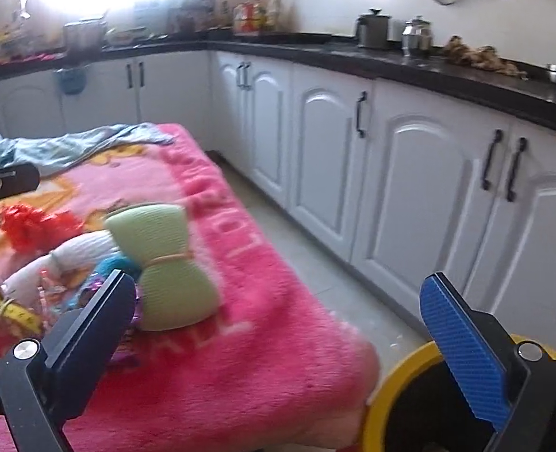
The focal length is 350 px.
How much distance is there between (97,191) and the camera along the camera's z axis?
52.6 centimetres

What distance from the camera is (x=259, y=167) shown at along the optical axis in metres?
1.560

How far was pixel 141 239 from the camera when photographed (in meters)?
0.316

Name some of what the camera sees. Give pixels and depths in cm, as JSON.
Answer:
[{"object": "yellow-rimmed bin", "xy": [381, 411], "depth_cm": 28.5}]

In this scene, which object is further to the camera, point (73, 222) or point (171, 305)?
point (73, 222)

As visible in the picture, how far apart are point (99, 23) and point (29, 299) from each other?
1.694 m

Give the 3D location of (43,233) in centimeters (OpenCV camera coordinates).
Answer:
(-27.5, 1.8, 35.1)

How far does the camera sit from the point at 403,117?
0.774m

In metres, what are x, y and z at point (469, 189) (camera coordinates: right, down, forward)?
(0.406, -0.067, 0.668)

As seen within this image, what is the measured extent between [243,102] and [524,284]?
1.345m

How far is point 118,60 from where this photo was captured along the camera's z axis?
1.501 metres

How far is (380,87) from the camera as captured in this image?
810mm

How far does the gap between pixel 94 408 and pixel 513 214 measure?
722mm

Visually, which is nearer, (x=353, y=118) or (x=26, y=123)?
(x=353, y=118)

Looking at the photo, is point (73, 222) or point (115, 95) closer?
point (73, 222)

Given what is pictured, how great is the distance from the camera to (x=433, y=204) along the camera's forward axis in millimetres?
769

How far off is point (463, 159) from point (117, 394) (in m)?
0.719

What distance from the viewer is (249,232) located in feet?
1.472
